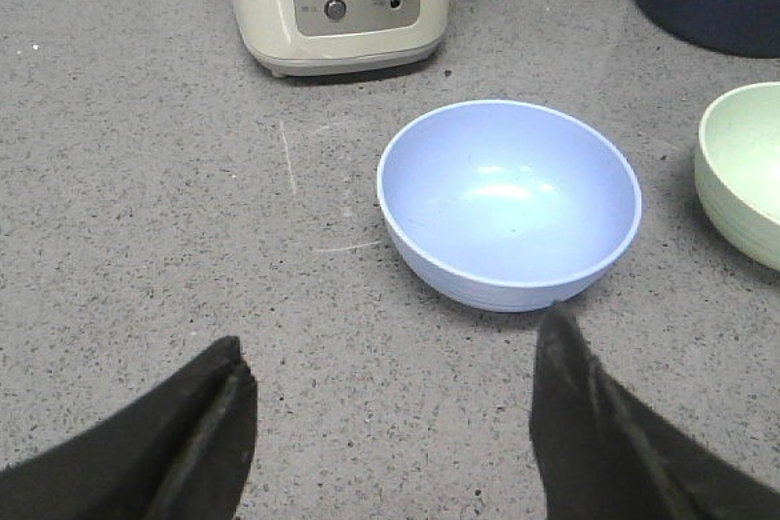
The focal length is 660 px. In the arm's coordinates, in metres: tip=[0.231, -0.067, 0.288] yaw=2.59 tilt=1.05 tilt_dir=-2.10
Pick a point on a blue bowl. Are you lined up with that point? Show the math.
Blue bowl: at (511, 203)
Spot straight below the gripper: below the image
Error right in the image ≈ 0.060 m
Error up in the image ≈ 0.217 m
Image right, in the arm's axes = (cos(yaw), sin(yaw)) = (cos(2.59), sin(2.59)) = (-0.852, 0.524)
Image up, in the arm's axes = (-sin(yaw), cos(yaw)) = (-0.524, -0.852)
Move = error right × image right + error up × image up = 0.060 × (-0.852, 0.524) + 0.217 × (-0.524, -0.852) = (-0.165, -0.153) m
Goal = tip + move = (0.231, -0.067) + (-0.165, -0.153) = (0.066, -0.220) m
Length of the move = √((-0.165)² + (-0.153)²) = 0.225 m
Lined up (within 0.02 m)? 0.225 ≥ 0.02, so no
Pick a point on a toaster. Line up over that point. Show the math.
Toaster: at (316, 11)
Spot straight below the gripper: below the image
Error right in the image ≈ -0.061 m
Error up in the image ≈ 0.334 m
Image right, in the arm's axes = (cos(yaw), sin(yaw)) = (cos(2.59), sin(2.59)) = (-0.852, 0.524)
Image up, in the arm's axes = (-sin(yaw), cos(yaw)) = (-0.524, -0.852)
Move = error right × image right + error up × image up = -0.061 × (-0.852, 0.524) + 0.334 × (-0.524, -0.852) = (-0.123, -0.317) m
Goal = tip + move = (0.231, -0.067) + (-0.123, -0.317) = (0.108, -0.384) m
Length of the move = √((-0.123)² + (-0.317)²) = 0.340 m
Lined up before moving (within 0.02 m)? 0.340 ≥ 0.02, so no
